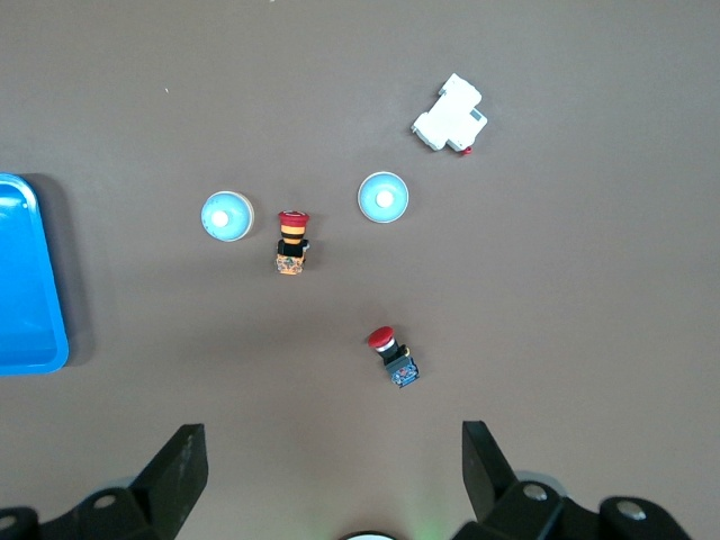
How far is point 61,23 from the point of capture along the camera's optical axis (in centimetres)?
51.8

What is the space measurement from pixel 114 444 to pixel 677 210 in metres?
0.85

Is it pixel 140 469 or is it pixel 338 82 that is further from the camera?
pixel 140 469

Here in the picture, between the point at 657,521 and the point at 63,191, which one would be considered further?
the point at 63,191

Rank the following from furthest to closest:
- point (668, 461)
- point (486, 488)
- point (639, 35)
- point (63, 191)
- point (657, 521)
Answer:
point (668, 461) → point (63, 191) → point (639, 35) → point (486, 488) → point (657, 521)

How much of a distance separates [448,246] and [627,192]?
23.7 cm

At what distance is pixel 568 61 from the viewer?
1.708 ft

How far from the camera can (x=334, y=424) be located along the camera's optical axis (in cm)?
62.8

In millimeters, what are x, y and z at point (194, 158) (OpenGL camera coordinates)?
(-214, 145, -551)

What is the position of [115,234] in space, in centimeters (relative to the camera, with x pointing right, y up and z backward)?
(-32.7, 4.9, -57.2)

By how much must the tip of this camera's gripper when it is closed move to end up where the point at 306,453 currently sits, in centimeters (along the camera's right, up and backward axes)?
(-7.1, -20.8, -47.4)

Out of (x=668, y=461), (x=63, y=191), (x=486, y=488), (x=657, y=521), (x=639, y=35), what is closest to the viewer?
(x=657, y=521)

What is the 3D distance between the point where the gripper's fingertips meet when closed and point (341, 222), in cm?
42.2

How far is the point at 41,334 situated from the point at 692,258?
88.9cm

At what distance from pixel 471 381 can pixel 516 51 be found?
1.416ft

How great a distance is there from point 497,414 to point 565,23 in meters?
0.51

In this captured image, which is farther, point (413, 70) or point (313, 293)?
point (313, 293)

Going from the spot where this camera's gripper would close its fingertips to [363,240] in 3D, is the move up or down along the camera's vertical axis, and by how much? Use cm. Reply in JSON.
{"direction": "up", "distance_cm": 10.1}

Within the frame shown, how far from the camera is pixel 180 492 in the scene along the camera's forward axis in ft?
0.42

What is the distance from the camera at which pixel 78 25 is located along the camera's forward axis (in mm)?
518

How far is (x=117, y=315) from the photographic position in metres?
0.59

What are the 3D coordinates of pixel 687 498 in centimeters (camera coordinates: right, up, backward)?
(48.7, -34.0, -64.7)

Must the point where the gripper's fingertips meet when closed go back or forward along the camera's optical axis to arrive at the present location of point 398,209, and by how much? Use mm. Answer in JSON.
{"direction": "forward", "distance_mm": 367}

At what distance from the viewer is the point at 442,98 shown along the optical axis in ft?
1.65

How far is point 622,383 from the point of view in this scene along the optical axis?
60.9 cm

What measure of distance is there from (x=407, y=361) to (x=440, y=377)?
0.218ft

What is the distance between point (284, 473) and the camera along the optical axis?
0.65m
